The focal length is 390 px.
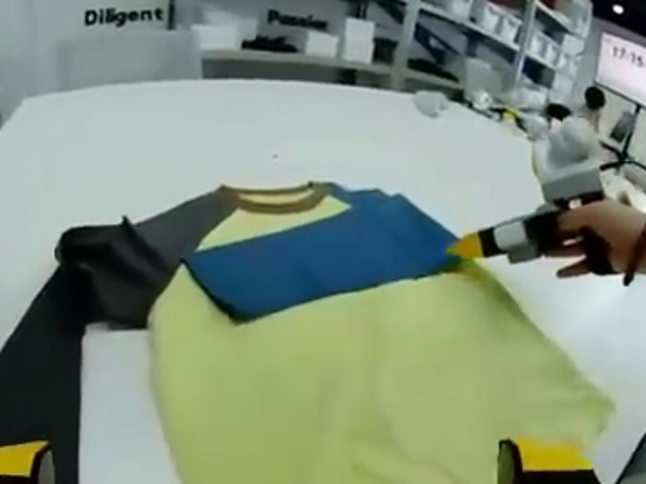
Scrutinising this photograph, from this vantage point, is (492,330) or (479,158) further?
(479,158)

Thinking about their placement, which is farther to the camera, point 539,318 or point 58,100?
point 58,100

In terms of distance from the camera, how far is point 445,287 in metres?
0.385

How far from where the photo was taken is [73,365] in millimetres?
217

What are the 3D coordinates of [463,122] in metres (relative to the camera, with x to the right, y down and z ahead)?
(0.471, -0.397, 1.175)

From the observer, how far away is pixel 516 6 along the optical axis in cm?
307.5

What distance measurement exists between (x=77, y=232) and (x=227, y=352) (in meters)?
0.177

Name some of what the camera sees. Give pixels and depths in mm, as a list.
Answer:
- dark grey sleeve (49, 359): 212 mm
- brown collar (273, 198): 462 mm
- white table (149, 133): 593 mm
- long-sleeved shirt (358, 425): 237 mm

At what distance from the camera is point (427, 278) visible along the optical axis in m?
0.391

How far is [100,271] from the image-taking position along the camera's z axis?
290 mm

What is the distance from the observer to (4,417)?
166 mm

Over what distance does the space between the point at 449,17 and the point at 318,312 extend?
303.9 cm

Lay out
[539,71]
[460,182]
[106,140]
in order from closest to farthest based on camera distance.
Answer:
[106,140]
[460,182]
[539,71]

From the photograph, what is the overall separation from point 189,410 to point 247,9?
2839mm

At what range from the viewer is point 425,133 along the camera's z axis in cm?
90.1

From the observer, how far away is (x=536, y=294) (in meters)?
0.416

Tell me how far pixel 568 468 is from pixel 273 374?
0.214 m

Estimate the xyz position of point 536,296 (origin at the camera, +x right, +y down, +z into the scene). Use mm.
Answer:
(260, 58, 412)
